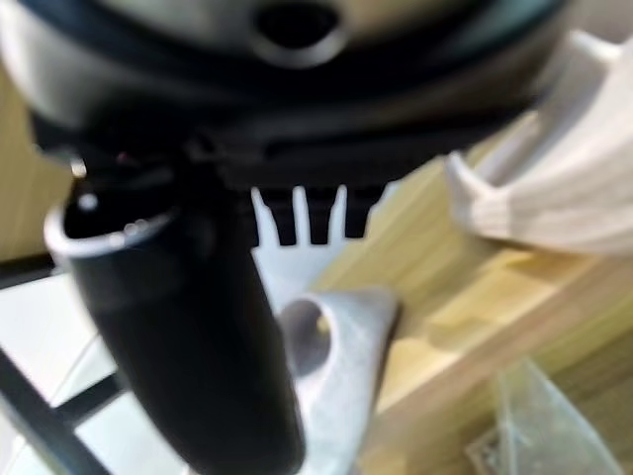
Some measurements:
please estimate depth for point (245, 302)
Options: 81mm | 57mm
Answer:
57mm
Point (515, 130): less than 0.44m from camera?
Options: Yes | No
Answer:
Yes
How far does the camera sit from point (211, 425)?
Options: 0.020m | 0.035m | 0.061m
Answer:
0.061m
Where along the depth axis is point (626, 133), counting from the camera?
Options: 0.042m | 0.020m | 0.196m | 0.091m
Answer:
0.091m
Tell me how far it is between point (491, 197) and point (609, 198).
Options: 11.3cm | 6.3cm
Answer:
6.3cm
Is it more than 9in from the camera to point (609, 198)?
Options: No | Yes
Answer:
No
